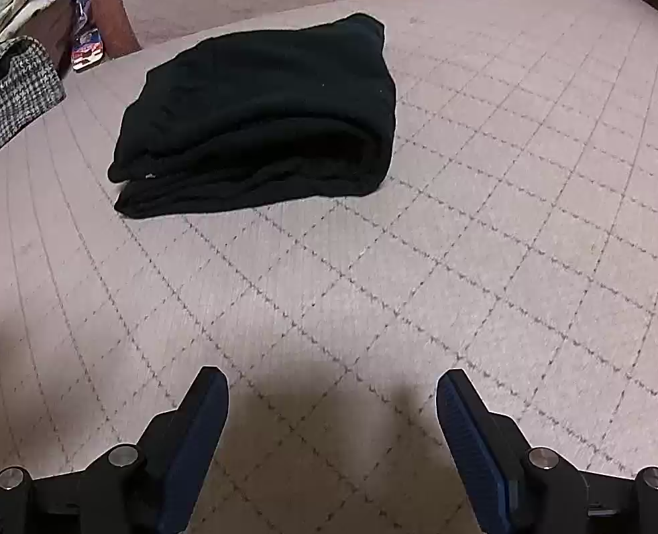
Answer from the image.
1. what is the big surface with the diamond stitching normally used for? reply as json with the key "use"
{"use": "covering a bed or lying on"}
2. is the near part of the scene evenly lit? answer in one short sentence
no, there's a soft shadow between the gripper's fingers at the bottom.
3. How far off is the spot at <281, 453> from whoever took this picture? I need it in cm. Leave out the unit.
15.3
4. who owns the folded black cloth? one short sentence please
i can't tell who owns it from a photo.
